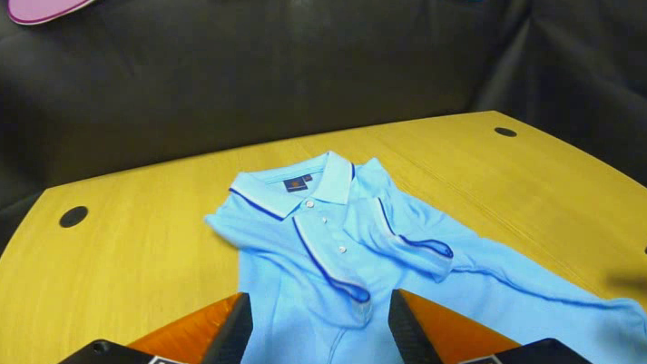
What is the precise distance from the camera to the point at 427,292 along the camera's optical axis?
0.216 metres

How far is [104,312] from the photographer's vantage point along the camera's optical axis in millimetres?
188

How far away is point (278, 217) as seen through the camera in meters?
0.331

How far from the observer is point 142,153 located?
43.2cm

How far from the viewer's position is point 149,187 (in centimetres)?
38.6

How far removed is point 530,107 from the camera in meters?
0.689

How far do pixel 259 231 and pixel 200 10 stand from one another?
36.9 cm

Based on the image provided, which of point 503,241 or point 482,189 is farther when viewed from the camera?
point 482,189

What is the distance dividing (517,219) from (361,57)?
39.2 centimetres

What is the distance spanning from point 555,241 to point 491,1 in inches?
24.33

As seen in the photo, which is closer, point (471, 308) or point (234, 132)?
point (471, 308)

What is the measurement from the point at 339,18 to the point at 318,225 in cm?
38.1

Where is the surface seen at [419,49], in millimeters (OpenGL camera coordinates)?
(192, 299, -500)

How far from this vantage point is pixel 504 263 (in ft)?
0.737

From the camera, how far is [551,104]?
24.44 inches

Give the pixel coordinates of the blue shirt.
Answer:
[323, 356]

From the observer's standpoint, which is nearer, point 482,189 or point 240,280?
point 240,280

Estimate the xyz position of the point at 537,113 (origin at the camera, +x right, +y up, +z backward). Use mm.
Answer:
(644, 234, -676)
